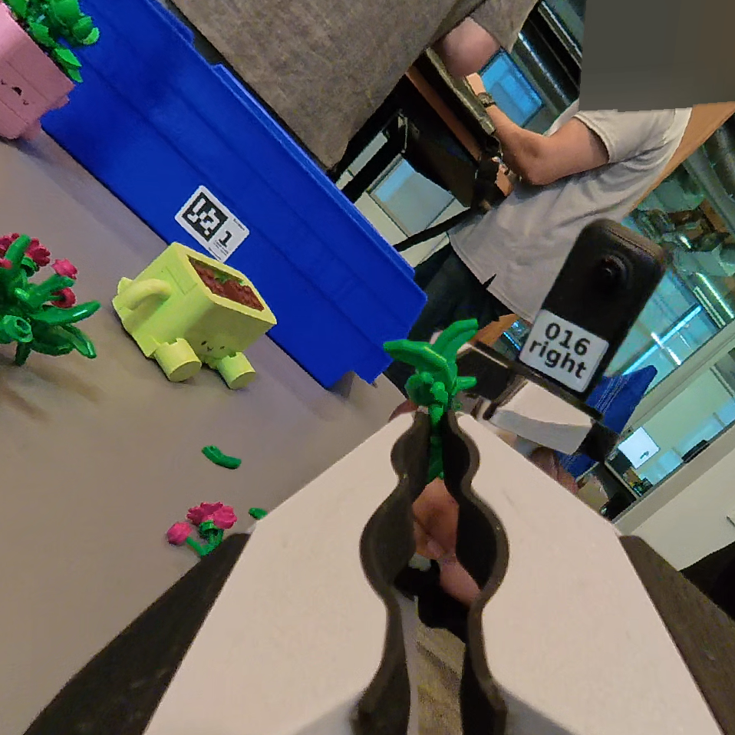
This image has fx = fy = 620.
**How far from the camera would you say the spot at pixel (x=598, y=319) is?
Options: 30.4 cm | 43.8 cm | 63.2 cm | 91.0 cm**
30.4 cm

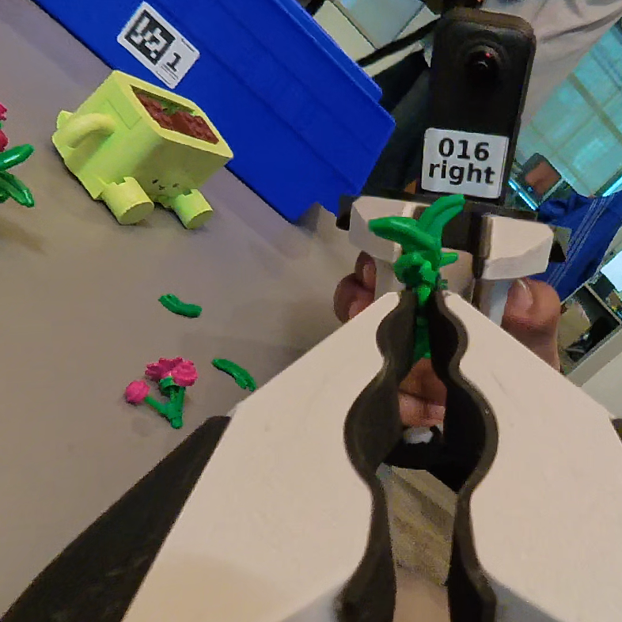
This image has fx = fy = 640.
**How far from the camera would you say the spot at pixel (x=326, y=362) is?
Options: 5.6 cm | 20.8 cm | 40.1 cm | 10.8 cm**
10.8 cm

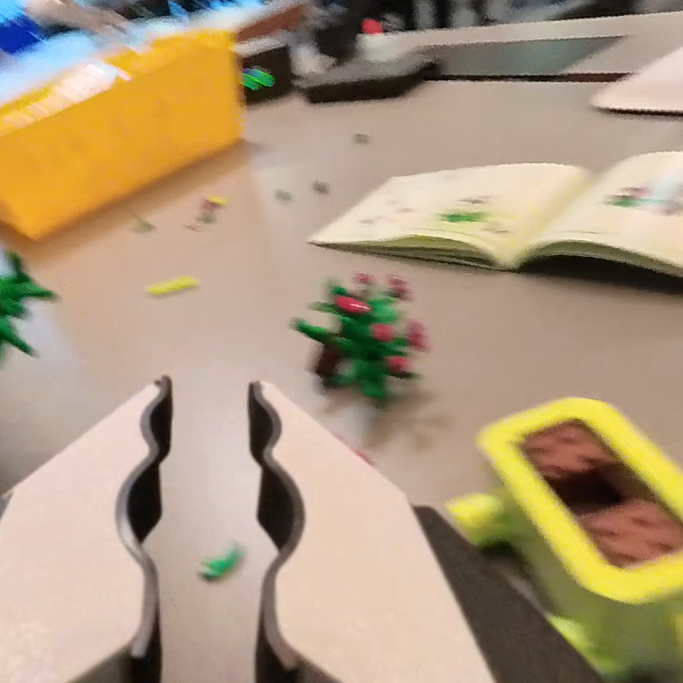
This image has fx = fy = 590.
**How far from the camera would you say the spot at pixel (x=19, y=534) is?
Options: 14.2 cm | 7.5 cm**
7.5 cm

